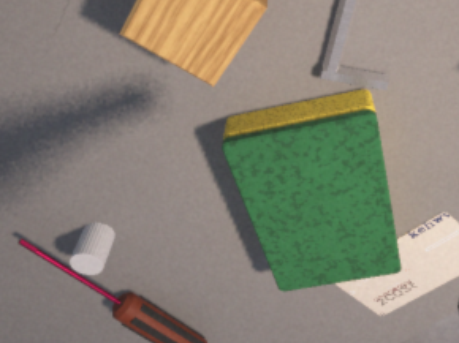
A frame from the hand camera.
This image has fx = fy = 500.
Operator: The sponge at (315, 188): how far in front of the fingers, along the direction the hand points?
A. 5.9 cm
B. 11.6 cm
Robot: B
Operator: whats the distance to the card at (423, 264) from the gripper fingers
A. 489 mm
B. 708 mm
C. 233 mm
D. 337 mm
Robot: C
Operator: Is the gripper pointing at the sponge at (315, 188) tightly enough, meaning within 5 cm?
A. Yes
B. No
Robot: B
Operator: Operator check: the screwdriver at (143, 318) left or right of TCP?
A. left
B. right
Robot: A
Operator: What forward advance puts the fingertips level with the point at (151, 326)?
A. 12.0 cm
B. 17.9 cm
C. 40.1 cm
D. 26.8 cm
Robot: A
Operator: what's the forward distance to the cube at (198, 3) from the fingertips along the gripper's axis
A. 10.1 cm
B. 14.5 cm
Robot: A
